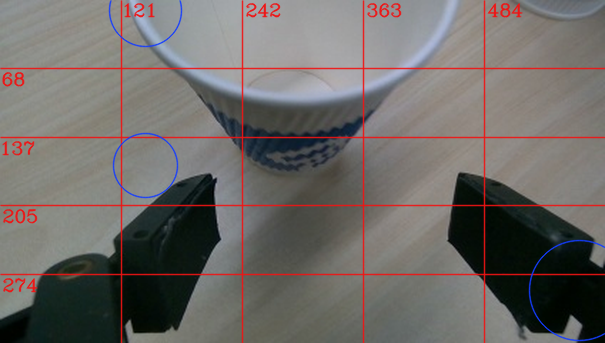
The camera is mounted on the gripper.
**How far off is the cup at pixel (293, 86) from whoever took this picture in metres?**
About 0.166 m.

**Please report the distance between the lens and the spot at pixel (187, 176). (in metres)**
About 0.152 m.

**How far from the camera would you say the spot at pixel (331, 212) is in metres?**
About 0.151 m.

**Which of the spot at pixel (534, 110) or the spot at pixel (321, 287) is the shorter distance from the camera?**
The spot at pixel (321, 287).

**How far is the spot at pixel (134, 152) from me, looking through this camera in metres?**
About 0.153 m.

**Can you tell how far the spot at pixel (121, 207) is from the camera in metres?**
About 0.145 m.

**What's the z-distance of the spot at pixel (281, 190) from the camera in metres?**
About 0.152 m.

